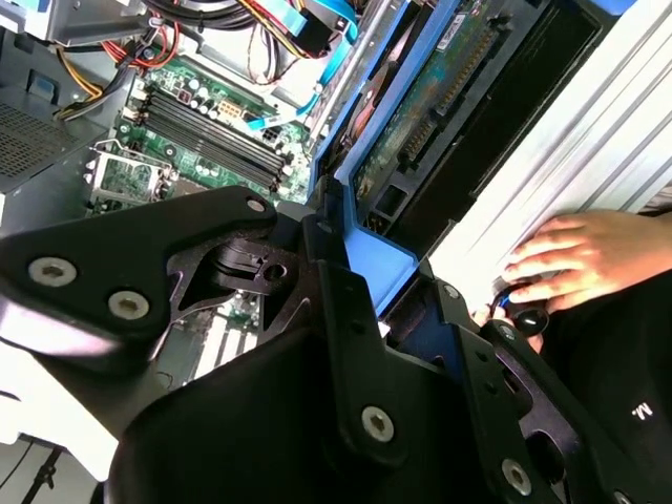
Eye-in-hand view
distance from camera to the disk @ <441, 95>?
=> 12.4 cm.
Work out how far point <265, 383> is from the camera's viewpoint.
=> 7.1 cm.
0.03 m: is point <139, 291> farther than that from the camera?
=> Yes.
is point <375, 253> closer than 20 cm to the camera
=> Yes.
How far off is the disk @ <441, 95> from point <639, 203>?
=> 44.2 cm.
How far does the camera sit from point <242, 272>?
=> 10.8 cm.
